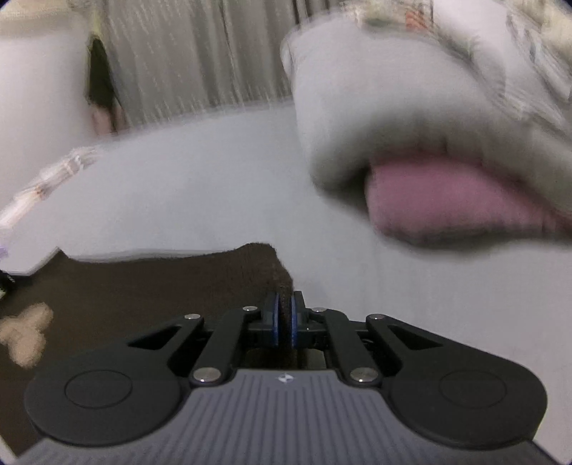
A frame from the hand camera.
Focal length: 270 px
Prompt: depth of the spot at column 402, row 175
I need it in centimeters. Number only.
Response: 24

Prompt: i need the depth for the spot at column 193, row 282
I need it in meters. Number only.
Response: 0.20

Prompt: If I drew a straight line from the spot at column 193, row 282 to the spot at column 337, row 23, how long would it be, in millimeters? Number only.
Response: 426

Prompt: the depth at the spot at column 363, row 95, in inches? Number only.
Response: 9

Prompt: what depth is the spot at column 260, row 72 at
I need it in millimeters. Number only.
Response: 1778

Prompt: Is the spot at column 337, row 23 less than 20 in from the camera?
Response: yes

